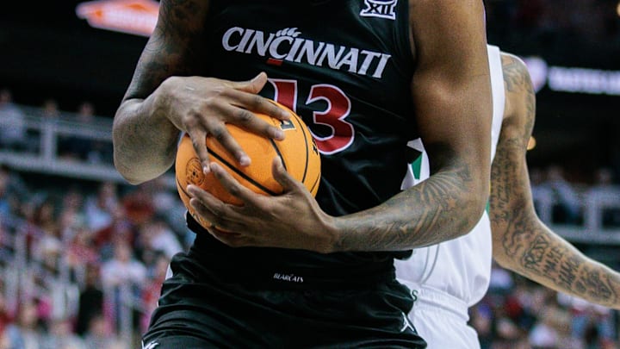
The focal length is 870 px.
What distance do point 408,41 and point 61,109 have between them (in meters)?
17.1

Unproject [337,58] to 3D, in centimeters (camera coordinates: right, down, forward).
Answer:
(8, -32, 242)

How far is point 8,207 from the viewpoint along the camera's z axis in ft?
34.2

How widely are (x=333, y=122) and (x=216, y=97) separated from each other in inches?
17.7

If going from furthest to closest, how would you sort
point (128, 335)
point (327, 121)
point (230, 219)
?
point (128, 335) → point (327, 121) → point (230, 219)

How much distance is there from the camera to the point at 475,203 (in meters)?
2.45

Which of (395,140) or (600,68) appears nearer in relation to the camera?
(395,140)

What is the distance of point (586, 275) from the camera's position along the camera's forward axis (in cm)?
363

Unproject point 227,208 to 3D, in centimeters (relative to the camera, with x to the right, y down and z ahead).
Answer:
(-19, 8, 201)

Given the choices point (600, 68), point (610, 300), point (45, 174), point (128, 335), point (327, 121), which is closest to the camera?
point (327, 121)

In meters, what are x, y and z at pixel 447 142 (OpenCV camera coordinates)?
(0.39, -0.09, 2.47)

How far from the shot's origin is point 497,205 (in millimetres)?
3840

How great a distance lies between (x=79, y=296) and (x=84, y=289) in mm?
89

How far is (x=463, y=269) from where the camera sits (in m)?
3.67

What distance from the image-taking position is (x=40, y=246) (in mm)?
9750

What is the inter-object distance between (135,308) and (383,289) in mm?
7110

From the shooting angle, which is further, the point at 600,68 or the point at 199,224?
the point at 600,68

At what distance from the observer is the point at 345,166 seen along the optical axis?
2.40 m

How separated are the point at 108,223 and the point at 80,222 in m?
0.34

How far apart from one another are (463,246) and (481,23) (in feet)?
4.43

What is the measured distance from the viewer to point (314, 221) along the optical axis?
204cm

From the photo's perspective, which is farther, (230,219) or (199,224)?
(199,224)

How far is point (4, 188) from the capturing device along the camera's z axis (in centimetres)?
1073
